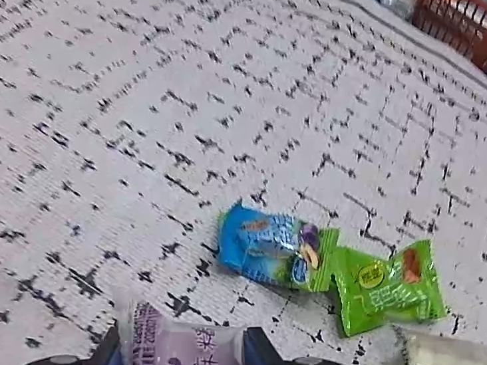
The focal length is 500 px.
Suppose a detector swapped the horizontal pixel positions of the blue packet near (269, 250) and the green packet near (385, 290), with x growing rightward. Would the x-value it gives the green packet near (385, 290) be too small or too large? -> Too small
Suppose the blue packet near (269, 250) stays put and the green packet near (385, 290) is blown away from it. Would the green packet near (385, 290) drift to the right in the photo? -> Yes
